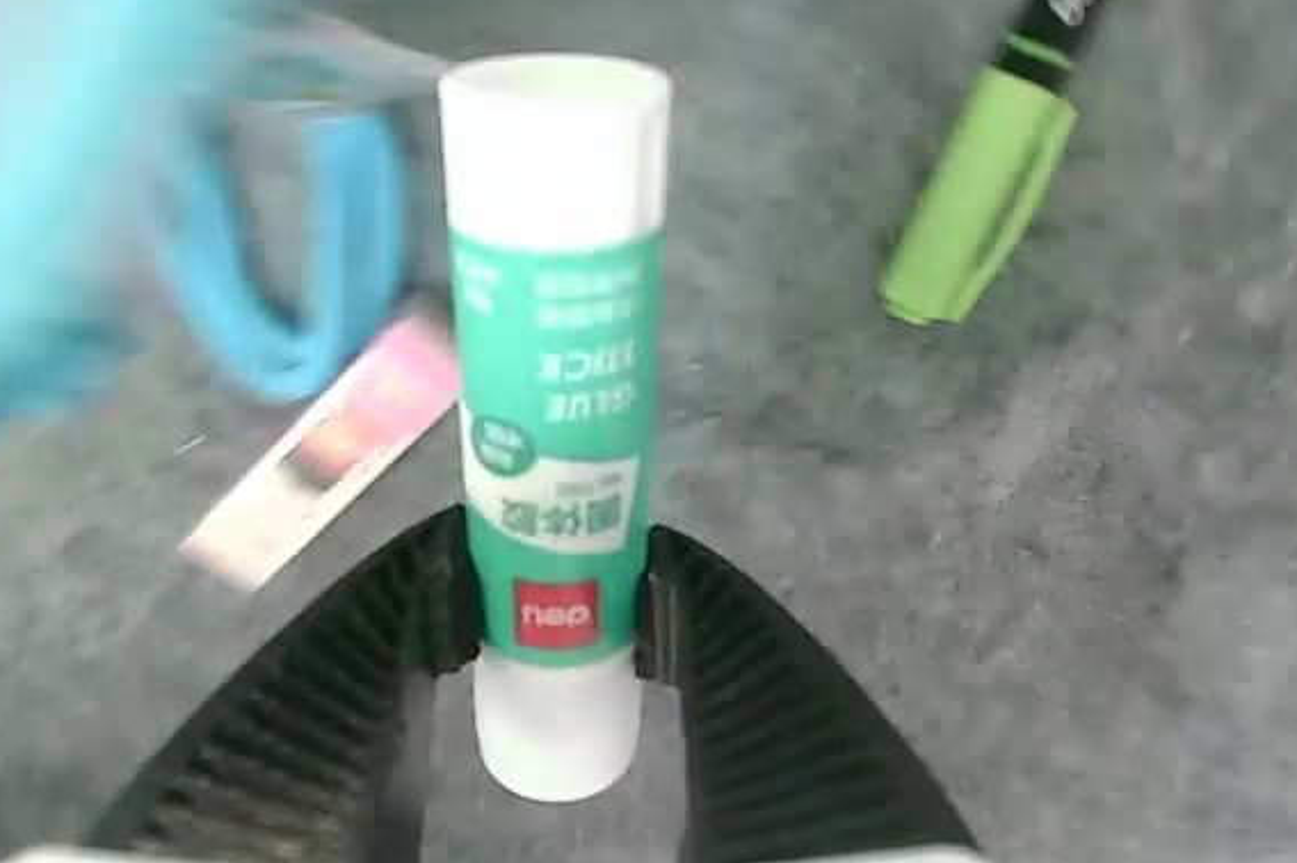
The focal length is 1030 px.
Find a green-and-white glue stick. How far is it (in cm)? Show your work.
Pixel: (556, 393)
Opposite edges: (460, 428), (651, 428)
Size in pixels = 651 - 460 = 191 px
Physical size ≈ 2.1 cm
Distance = focal length × physical size / size in pixels = 1030 × 2.1 / 191 = 11.3 cm
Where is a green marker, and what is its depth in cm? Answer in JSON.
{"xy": [999, 154], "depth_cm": 16.1}
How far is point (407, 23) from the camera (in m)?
0.161
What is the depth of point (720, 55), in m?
0.164
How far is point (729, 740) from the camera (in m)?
0.095
